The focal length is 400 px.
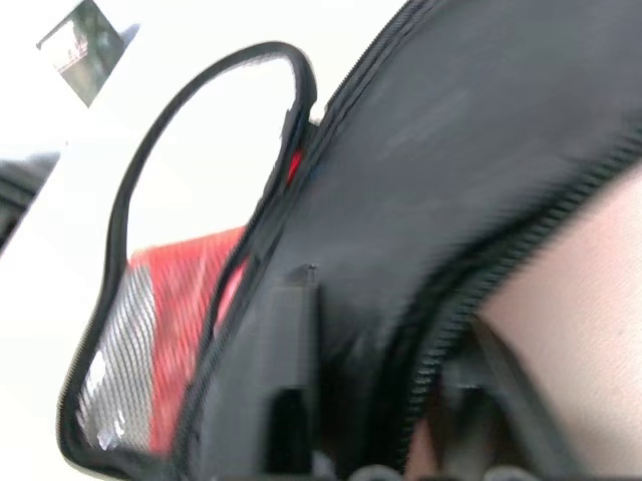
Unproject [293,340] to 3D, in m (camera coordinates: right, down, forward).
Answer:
(-0.004, 0.016, 0.064)

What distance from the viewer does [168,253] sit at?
17.8 cm

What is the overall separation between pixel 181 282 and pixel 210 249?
0.063 feet

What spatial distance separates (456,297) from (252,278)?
8.6 cm

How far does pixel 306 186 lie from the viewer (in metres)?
0.146

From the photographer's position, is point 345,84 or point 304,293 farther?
point 345,84

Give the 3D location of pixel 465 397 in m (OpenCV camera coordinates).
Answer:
(0.024, 0.025, 0.063)

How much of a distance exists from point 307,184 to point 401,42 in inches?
2.72

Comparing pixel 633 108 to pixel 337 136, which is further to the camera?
pixel 337 136

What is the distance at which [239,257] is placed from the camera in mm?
154

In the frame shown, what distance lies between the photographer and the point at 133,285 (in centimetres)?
17.9

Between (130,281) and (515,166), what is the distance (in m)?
0.165

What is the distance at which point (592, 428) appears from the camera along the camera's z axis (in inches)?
3.80

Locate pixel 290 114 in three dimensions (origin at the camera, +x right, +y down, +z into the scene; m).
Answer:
(-0.011, -0.056, 0.177)

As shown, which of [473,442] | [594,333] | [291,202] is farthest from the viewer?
[291,202]

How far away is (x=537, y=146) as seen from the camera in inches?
3.25

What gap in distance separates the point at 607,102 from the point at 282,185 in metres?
0.110

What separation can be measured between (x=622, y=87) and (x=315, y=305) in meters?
0.077

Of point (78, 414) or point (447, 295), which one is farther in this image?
point (78, 414)

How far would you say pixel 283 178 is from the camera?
0.534ft

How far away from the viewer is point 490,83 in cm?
10.9

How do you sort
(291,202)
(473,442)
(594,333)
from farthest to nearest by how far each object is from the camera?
1. (291,202)
2. (594,333)
3. (473,442)

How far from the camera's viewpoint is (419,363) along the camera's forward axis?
6.8 cm
